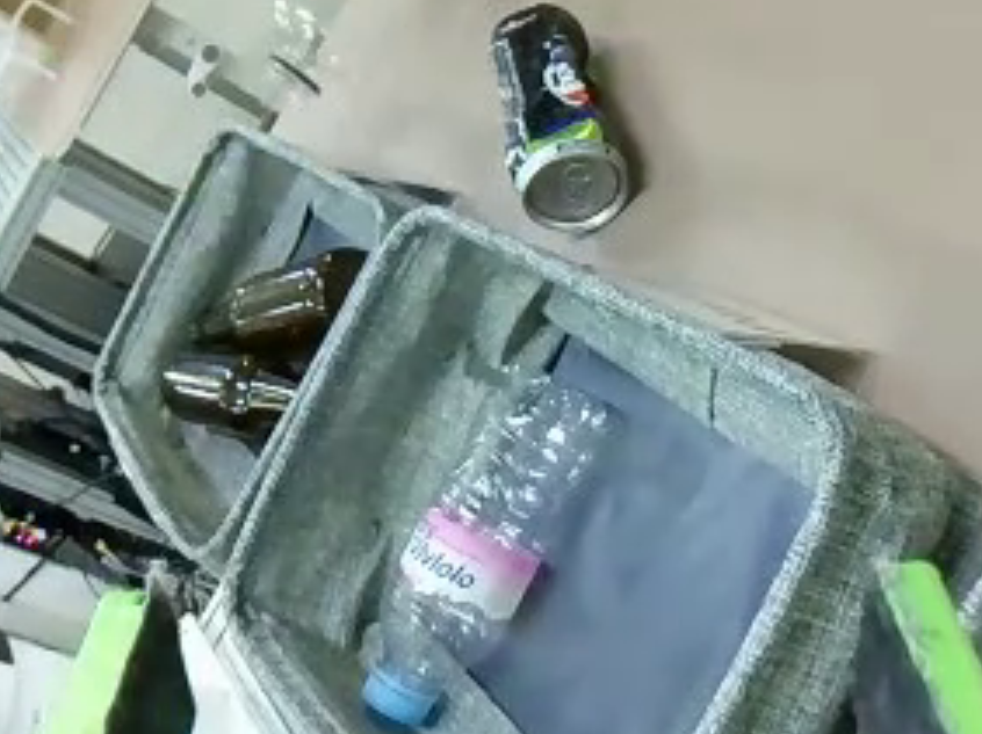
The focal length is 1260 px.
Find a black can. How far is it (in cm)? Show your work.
Pixel: (562, 120)
Edge pixels: (505, 138), (601, 105)
Span in pixels = sqrt((601 - 505)**2 + (138 - 105)**2) = 102 px
Real span ~ 5.2 cm
Depth = focal length * real span / span in pixels = 1260 * 5.2 / 102 = 64.2 cm
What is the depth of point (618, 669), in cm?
49.6
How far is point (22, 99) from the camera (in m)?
2.309
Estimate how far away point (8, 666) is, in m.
0.832
